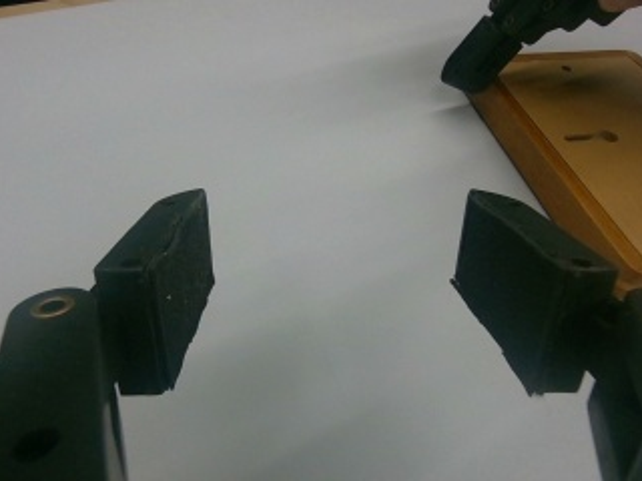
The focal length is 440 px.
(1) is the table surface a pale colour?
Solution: Yes, it's a pale whitish grey.
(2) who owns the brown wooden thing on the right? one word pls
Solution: Unknown
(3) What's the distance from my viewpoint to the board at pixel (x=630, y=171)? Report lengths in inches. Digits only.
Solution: 9.0
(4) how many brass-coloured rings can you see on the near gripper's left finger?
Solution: Just one.
